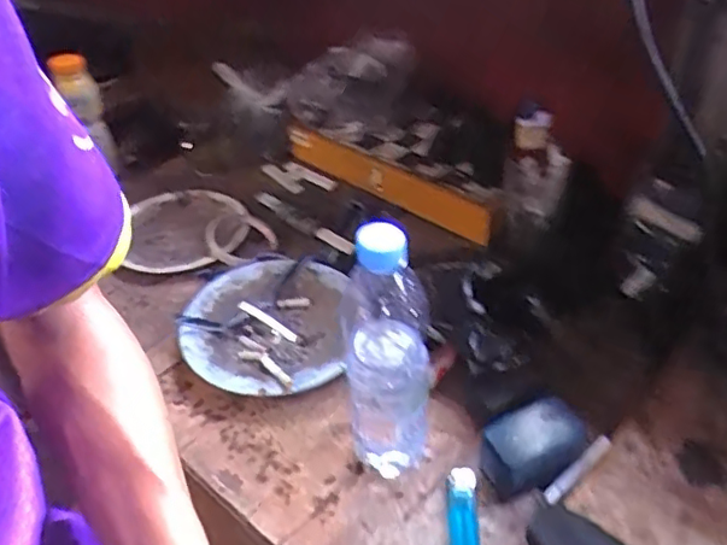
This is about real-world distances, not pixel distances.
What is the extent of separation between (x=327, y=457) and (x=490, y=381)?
161mm

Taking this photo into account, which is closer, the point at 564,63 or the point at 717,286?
the point at 564,63

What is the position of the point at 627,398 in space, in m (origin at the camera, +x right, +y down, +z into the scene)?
(0.235, 0.112, 0.602)

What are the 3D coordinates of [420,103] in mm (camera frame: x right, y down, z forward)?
(85, -255, 1020)

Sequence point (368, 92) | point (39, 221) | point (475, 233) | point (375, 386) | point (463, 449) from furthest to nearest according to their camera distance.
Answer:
1. point (368, 92)
2. point (475, 233)
3. point (463, 449)
4. point (375, 386)
5. point (39, 221)

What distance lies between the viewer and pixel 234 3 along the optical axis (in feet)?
3.631

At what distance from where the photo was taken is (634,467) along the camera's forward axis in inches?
21.80

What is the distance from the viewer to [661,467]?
1.808ft

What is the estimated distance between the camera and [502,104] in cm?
79.6

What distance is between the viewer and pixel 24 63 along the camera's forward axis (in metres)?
0.289

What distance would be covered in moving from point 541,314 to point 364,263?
22.4 centimetres

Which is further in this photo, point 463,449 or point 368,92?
point 368,92

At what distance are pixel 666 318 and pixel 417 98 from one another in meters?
0.498

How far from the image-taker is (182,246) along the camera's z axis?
83.4 cm

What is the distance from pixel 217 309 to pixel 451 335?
26.0 centimetres

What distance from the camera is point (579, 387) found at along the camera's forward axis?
61.4cm

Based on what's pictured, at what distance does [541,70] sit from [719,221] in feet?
0.736

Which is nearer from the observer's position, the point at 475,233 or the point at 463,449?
the point at 463,449

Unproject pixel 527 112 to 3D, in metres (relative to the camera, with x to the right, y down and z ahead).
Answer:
(0.176, -0.172, 0.729)

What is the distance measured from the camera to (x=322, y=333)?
27.65 inches

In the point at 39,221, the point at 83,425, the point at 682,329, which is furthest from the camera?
the point at 682,329

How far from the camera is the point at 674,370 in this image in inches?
24.02

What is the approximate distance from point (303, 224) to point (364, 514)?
16.14 inches
